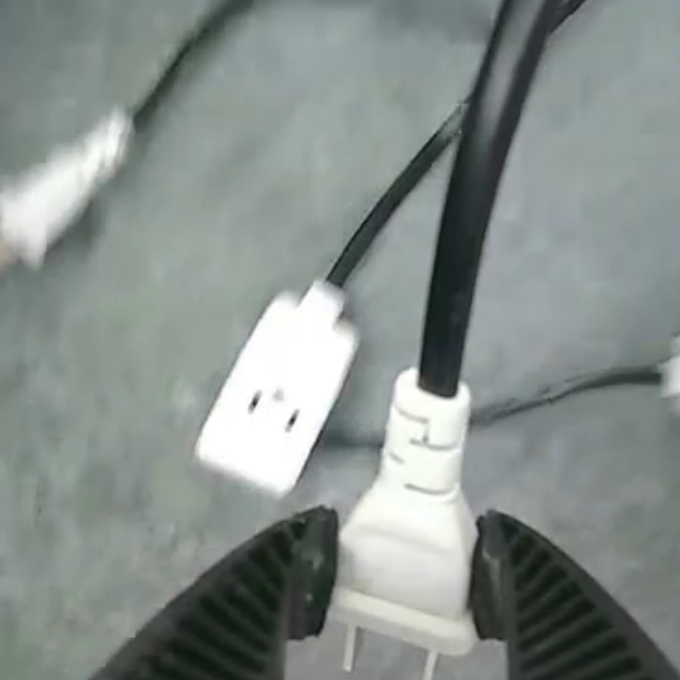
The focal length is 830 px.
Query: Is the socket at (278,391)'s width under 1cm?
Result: no
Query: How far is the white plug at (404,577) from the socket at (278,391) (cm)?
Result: ~12.1cm
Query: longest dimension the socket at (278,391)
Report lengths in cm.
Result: It measures roughly 6.5cm.
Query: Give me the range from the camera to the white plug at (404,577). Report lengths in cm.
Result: Looks like 12.6cm.
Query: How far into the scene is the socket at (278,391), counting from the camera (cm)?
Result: Roughly 23.6cm from the viewpoint.
